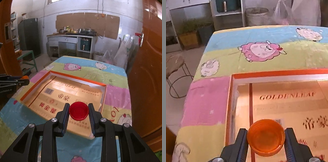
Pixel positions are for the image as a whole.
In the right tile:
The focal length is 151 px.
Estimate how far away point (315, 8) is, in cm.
117.5
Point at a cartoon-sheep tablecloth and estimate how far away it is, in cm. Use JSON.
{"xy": [317, 49], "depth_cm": 42.4}
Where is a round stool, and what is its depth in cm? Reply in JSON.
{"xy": [172, 67], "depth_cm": 99.3}
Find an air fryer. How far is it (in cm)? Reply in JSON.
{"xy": [226, 1], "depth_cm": 136.0}
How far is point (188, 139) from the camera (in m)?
0.235
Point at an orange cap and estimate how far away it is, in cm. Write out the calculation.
Pixel: (265, 140)
Endpoints: (266, 118), (266, 156)
Apparent span = 156 - 118 = 38 px
Physical span ≈ 3.1 cm
Depth = focal length · physical span / apparent span = 151 · 3.1 / 38 = 12.3 cm
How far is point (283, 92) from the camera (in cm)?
30.7
